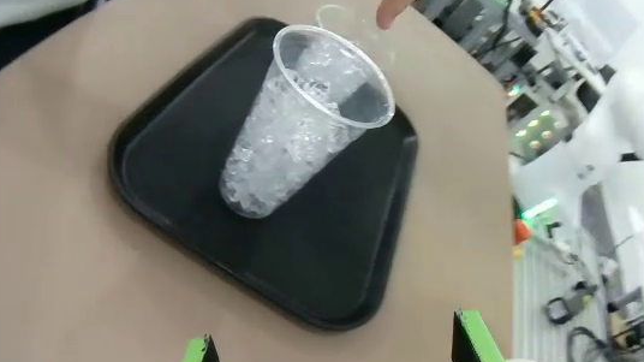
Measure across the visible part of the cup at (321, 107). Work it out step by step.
Actual size ≈ 13.4 cm
Edges: (284, 202), (348, 41)
Size in pixels = √((348 − 284)² + (202 − 41)²) = 173 px
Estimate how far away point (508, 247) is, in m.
0.572
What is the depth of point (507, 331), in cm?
47.9
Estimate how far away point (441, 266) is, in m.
0.471
